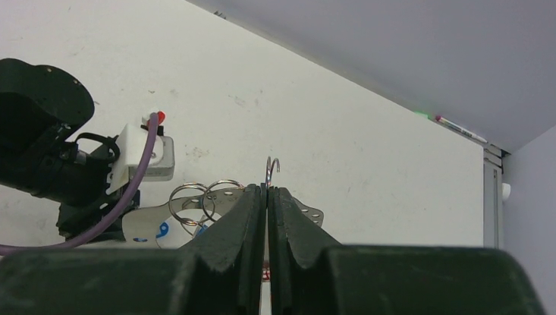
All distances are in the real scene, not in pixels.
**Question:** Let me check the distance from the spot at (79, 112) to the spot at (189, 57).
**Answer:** Roughly 42.8 cm.

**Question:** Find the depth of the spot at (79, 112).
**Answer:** Roughly 26.4 cm.

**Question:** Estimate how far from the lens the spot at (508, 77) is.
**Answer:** Roughly 64.6 cm.

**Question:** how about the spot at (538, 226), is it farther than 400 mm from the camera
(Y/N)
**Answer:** Y.

